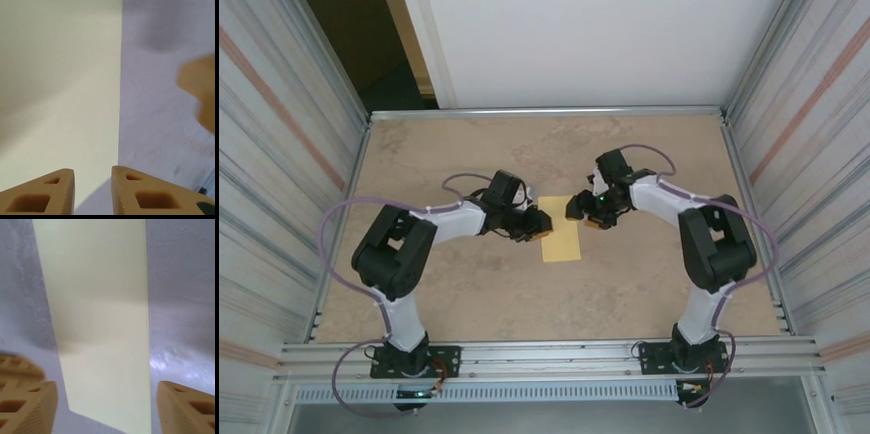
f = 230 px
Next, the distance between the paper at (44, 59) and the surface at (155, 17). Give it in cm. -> Approximately 10.6 cm.
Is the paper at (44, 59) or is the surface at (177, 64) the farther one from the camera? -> The surface at (177, 64).
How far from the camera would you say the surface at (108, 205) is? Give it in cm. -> Approximately 20.4 cm.
